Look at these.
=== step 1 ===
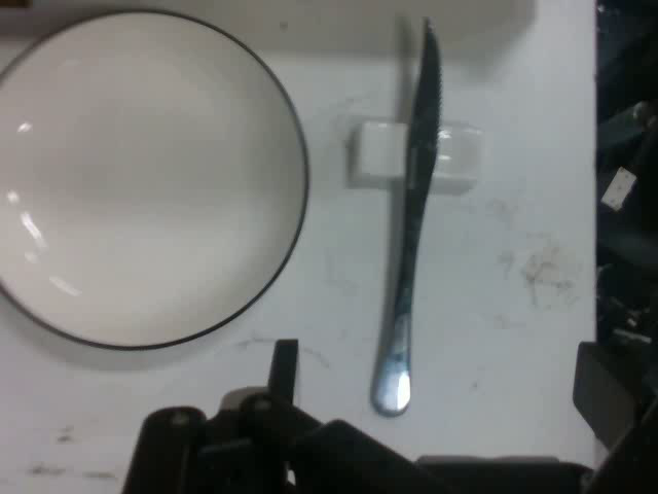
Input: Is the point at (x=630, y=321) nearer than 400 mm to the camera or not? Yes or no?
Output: No.
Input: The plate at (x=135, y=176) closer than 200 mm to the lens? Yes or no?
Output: No.
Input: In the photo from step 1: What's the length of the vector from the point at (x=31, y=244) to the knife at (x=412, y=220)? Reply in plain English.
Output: The 3D distance between the point at (x=31, y=244) and the knife at (x=412, y=220) comes to 212 mm.
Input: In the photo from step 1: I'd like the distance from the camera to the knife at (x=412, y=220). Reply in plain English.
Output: The estimated depth of the knife at (x=412, y=220) from the camera is 362 mm.
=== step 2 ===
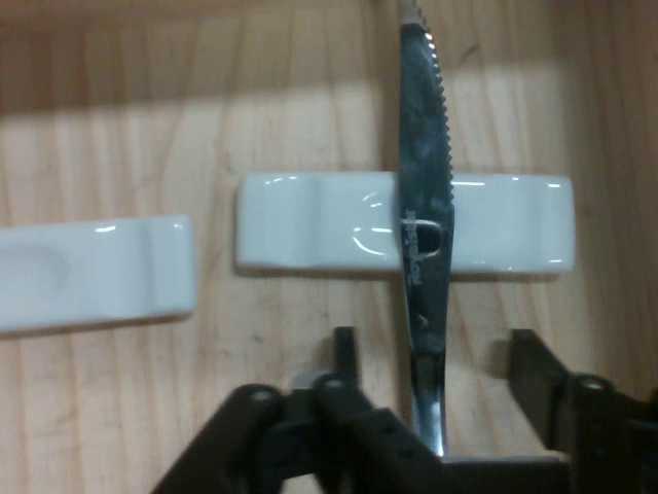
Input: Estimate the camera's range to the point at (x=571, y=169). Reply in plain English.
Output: In this image, the depth of the point at (x=571, y=169) is roughly 216 mm.
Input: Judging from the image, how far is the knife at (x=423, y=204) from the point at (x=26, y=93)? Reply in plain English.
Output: From the knife at (x=423, y=204) to the point at (x=26, y=93) it is 141 mm.
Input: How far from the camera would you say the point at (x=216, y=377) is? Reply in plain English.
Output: In this image, the depth of the point at (x=216, y=377) is roughly 211 mm.
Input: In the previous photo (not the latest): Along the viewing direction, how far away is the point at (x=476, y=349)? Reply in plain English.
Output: The z-distance from the camera to the point at (x=476, y=349) is 366 mm.
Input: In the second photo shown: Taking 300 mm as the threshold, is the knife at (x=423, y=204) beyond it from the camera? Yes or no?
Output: No.
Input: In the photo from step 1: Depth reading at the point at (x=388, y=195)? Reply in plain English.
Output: Judging by eye, the point at (x=388, y=195) is 366 mm from the camera.
